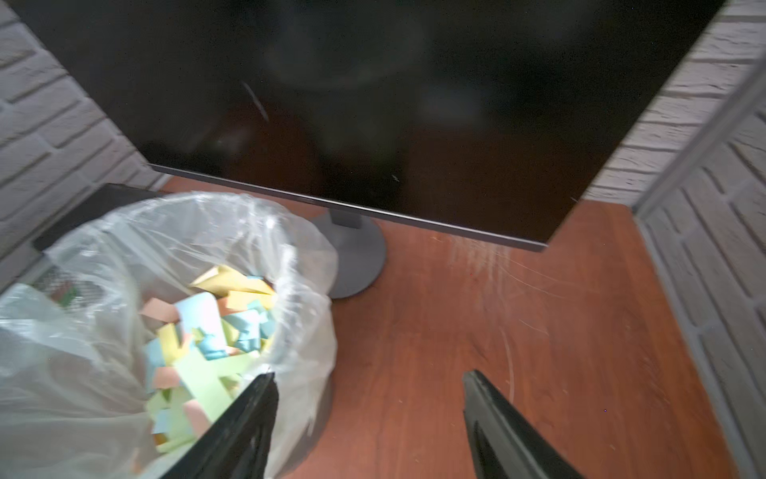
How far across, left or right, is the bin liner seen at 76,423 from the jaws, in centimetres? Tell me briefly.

From here, 24.8 cm left.

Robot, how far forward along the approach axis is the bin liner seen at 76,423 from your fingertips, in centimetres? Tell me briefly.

About 7.1 cm along the axis.

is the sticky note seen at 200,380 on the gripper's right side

no

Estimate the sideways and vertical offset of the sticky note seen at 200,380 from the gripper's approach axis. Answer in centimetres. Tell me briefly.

You'd move 16.8 cm left and 14.8 cm down.

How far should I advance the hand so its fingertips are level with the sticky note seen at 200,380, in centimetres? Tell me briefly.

Roughly 11.3 cm ahead of the tips.

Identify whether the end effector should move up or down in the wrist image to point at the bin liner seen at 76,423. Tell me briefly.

Down from the camera's view.

